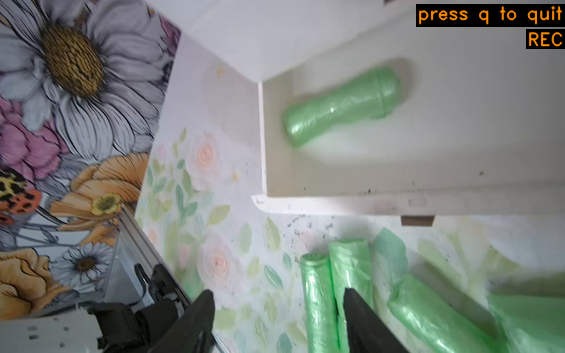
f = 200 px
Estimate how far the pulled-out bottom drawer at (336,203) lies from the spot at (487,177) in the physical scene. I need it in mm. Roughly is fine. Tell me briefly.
About 129 millimetres, straight-line.
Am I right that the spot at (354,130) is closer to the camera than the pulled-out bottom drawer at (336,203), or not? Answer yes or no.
No
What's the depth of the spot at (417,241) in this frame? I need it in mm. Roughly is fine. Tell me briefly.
Depth: 187 millimetres.
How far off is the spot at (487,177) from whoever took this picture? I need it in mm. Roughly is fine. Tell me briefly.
Looks like 161 millimetres.
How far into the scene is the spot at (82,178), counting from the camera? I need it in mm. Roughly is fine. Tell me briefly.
Roughly 440 millimetres from the viewpoint.
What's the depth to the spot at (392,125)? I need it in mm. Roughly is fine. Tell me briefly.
Approximately 197 millimetres.
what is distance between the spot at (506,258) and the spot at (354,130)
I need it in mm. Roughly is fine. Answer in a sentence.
That's roughly 158 millimetres.
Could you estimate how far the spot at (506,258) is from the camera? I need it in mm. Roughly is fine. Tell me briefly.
Estimated at 156 millimetres.
